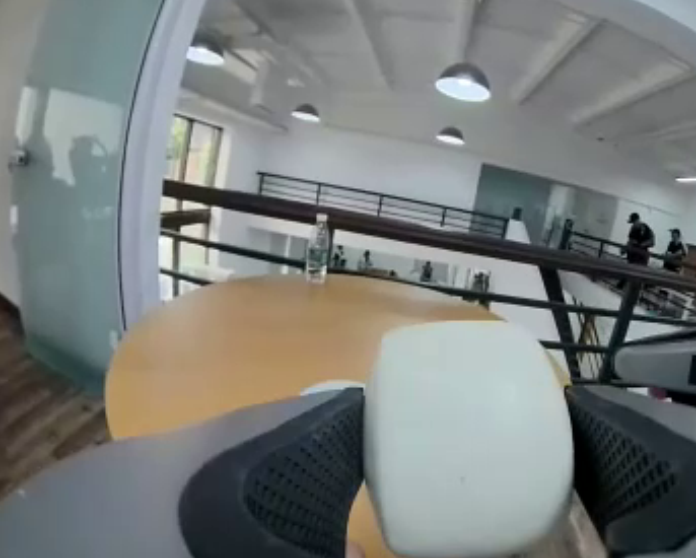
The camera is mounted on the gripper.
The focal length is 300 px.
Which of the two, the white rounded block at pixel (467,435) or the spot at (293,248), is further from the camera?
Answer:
The spot at (293,248).
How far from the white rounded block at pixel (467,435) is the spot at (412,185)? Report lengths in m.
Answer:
About 7.026 metres.
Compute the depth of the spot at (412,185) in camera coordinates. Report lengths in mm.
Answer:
About 6612 millimetres.
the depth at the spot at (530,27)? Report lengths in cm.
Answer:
About 281.8 centimetres.
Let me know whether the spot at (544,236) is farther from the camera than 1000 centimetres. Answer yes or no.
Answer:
No.
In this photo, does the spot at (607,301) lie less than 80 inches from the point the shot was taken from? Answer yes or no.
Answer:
No.
